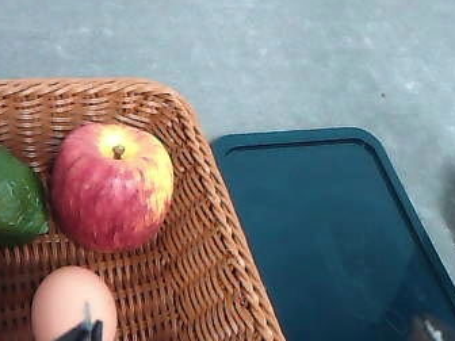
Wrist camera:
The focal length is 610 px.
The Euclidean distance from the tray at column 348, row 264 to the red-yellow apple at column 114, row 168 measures 20 cm.
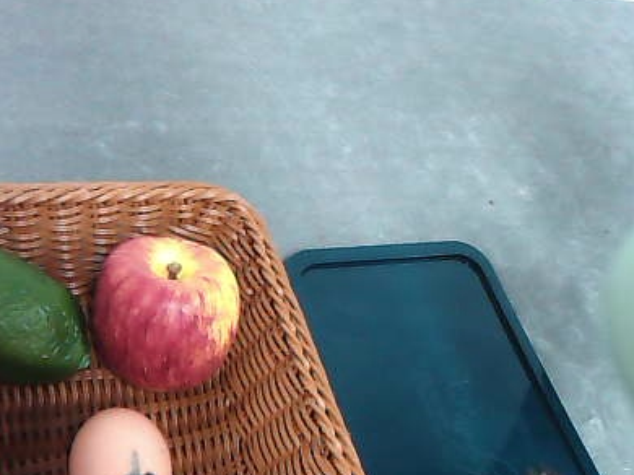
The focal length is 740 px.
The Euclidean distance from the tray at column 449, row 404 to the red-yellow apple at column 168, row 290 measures 20 cm.
